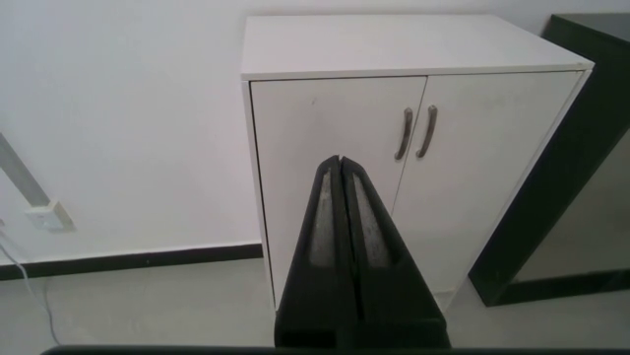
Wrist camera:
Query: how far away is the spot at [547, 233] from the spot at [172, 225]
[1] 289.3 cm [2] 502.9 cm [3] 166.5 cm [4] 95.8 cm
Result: 4
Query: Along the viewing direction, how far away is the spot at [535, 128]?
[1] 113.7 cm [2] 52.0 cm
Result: 2
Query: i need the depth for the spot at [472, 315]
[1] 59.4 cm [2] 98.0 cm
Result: 2
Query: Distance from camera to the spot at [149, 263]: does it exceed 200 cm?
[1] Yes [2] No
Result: 2
